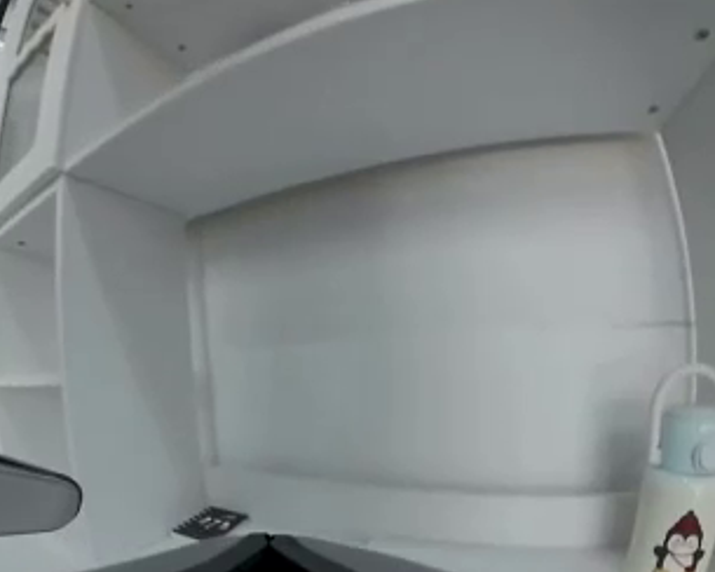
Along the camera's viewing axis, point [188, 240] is 58 centimeters out.
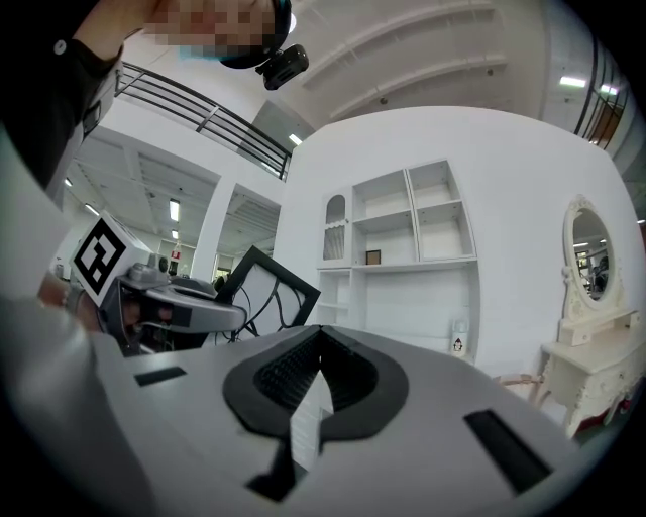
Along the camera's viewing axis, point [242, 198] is 230 centimeters out.
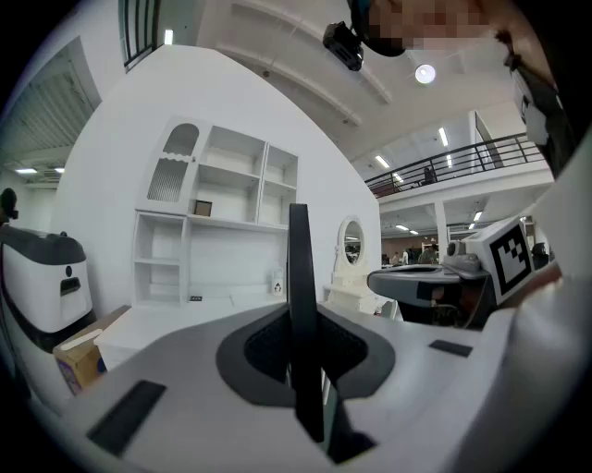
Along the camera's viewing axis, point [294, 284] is 9 centimeters out.
